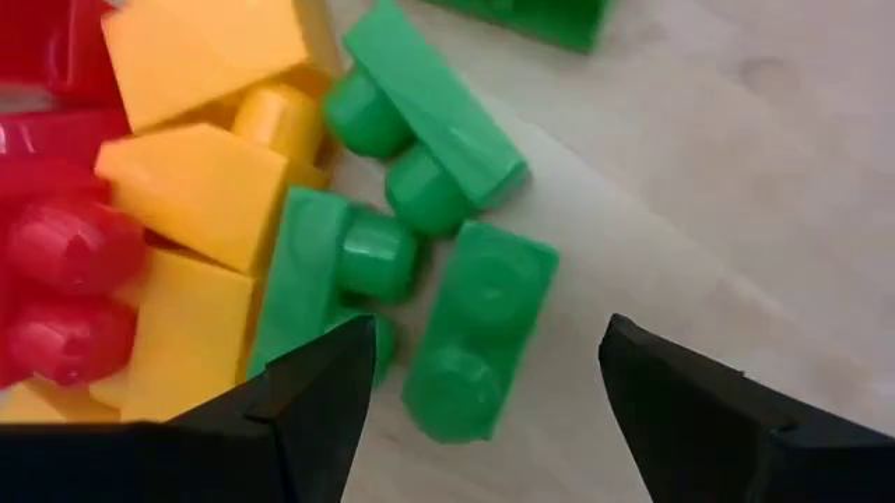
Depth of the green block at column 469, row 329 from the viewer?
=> 13.5 cm.
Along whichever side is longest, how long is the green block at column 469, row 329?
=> 6.6 cm.
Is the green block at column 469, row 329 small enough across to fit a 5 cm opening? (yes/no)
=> Yes.
